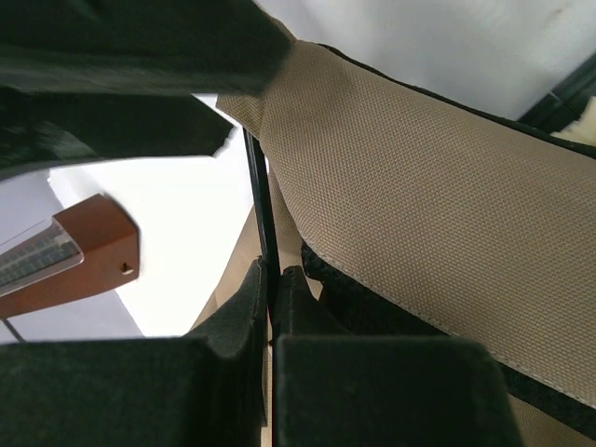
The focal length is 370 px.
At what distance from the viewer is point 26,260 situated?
1.346 ft

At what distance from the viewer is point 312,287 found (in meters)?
0.115

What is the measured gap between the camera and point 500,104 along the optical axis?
0.568ft

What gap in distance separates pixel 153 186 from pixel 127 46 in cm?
36.9

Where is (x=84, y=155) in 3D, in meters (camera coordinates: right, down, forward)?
(-0.077, -0.026, 0.129)

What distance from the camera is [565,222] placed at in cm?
9.0

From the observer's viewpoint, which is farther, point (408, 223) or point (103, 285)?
point (103, 285)

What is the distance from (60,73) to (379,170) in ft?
0.236

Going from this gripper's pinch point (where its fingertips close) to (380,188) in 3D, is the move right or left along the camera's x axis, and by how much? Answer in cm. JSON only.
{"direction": "right", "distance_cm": 2.7}

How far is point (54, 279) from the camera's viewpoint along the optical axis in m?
0.414

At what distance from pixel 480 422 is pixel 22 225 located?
0.723 metres

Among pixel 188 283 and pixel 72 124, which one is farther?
pixel 188 283

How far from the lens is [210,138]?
146mm

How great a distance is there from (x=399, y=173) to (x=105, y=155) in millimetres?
104

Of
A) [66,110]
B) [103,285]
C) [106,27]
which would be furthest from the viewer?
[103,285]

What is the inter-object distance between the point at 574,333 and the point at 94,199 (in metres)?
0.516

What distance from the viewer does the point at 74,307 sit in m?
0.561

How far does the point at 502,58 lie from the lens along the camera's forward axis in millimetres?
167

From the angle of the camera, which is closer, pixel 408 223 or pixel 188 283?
pixel 408 223

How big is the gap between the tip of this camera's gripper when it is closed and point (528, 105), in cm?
13.6

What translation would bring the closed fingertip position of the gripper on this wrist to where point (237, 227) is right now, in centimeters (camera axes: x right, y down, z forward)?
(-5.2, -1.9, 18.5)

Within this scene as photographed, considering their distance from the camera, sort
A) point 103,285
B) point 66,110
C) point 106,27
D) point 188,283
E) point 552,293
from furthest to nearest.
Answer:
point 103,285 → point 188,283 → point 66,110 → point 552,293 → point 106,27

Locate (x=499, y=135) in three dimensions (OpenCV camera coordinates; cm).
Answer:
(5.6, -2.6, 10.1)

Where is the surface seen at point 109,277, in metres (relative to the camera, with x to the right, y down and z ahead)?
(-0.249, 0.064, 0.471)

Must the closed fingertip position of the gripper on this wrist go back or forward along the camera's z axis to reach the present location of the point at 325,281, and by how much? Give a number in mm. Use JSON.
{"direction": "back", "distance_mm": 40}

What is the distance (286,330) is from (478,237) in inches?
2.07

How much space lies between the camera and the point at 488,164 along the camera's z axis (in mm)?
96
